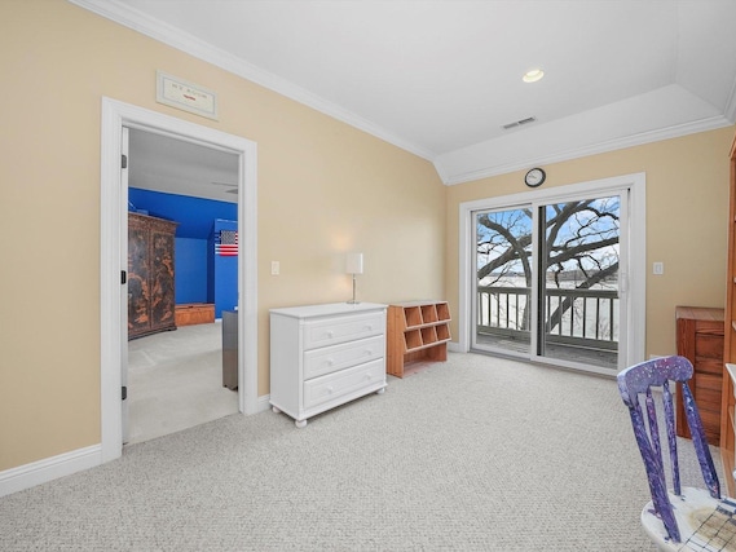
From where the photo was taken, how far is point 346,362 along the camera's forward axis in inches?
102

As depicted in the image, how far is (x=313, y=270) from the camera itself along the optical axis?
2923mm

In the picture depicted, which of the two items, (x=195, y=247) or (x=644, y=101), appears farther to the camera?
(x=195, y=247)

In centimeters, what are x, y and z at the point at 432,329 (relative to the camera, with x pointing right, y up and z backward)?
(78, -65, -392)

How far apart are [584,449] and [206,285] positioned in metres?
7.21

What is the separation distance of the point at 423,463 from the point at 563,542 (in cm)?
72

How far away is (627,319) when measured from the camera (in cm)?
330

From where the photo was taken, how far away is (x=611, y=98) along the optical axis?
2911 mm

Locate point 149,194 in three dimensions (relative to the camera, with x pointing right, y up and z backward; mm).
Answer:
(-3777, 1405, -5473)

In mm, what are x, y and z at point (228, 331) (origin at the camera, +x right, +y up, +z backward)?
(-1334, -531, -3038)

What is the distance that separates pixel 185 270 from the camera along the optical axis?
22.6 feet

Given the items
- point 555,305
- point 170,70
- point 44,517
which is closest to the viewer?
point 44,517

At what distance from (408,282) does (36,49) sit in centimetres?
346

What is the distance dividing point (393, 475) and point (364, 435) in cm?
46

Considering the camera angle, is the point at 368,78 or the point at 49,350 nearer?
the point at 49,350

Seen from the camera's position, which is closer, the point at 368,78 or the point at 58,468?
the point at 58,468

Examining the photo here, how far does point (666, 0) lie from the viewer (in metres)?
1.87

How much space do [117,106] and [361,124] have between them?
2101 millimetres

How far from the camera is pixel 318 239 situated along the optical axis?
2.95 m

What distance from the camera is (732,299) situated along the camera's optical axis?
175 centimetres

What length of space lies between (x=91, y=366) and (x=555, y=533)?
2.48 meters

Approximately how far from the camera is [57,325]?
1708 millimetres

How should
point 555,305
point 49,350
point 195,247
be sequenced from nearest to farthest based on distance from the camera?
1. point 49,350
2. point 555,305
3. point 195,247
